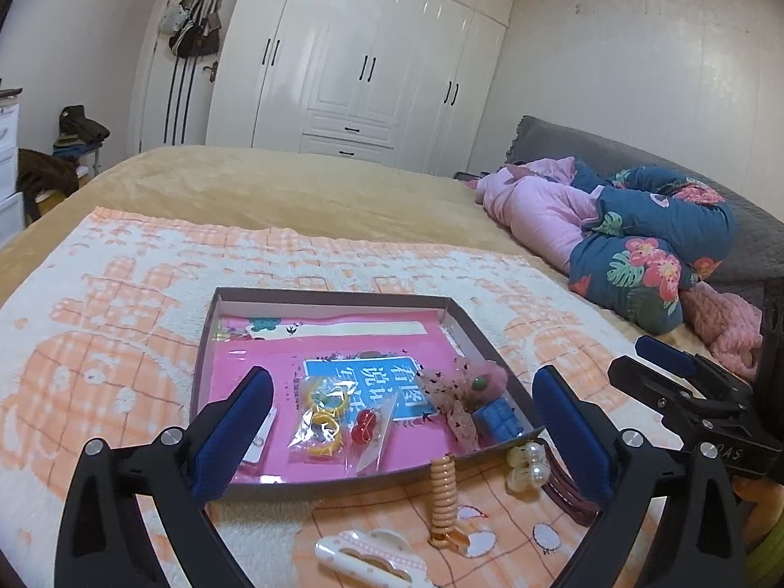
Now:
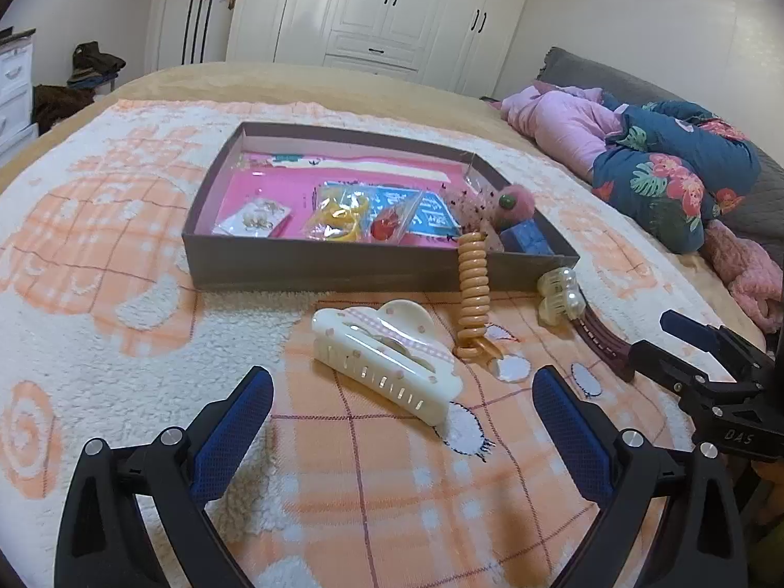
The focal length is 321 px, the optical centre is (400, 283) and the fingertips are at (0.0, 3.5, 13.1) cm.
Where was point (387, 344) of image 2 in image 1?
[374, 564]
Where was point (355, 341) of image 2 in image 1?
[349, 565]
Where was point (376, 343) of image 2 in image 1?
[366, 566]
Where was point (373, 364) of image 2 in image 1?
[365, 579]
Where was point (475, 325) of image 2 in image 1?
[446, 526]
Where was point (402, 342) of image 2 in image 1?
[385, 558]
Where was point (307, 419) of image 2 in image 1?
out of view
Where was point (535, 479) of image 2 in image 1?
out of view
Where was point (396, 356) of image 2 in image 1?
[381, 573]
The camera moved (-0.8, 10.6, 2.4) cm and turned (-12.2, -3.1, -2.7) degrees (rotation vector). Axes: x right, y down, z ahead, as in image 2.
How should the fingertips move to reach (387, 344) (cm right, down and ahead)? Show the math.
In image 1: (374, 564)
Lens distortion: too large to triangulate
Depth ~ 14.5 cm
Right of the camera = (x - centre x) * depth / focal length = (387 - 400) * 14.5 / 321 = -0.6 cm
Down from the camera = (y - centre y) * depth / focal length = (344 - 283) * 14.5 / 321 = 2.8 cm
Offset = (right, down, depth) - fingertips = (-0.6, 2.8, 14.5) - (0.0, 3.5, 13.1) = (-0.6, -0.7, 1.4) cm
Would closing now pinch that exact spot? no
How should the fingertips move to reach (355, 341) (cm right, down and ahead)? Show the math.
In image 1: (349, 565)
Lens distortion: too large to triangulate
Depth ~ 14.0 cm
Right of the camera = (x - centre x) * depth / focal length = (355 - 400) * 14.0 / 321 = -2.0 cm
Down from the camera = (y - centre y) * depth / focal length = (341 - 283) * 14.0 / 321 = 2.5 cm
Offset = (right, down, depth) - fingertips = (-2.0, 2.5, 14.0) - (0.0, 3.5, 13.1) = (-2.0, -1.0, 0.9) cm
Would closing now pinch that exact spot? maybe
